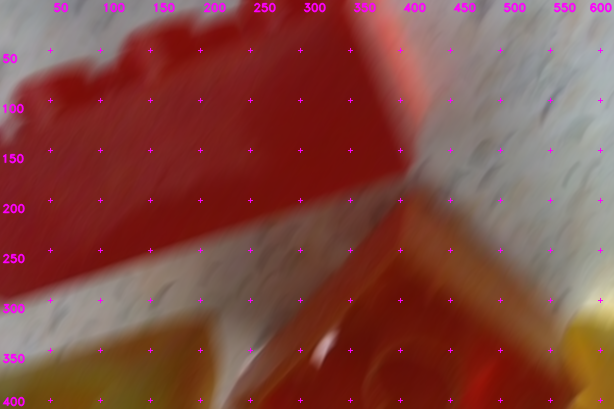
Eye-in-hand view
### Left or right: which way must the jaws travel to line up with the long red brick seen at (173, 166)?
left

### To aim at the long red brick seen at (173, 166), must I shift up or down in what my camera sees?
up

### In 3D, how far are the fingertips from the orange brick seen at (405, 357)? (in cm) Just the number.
1.1

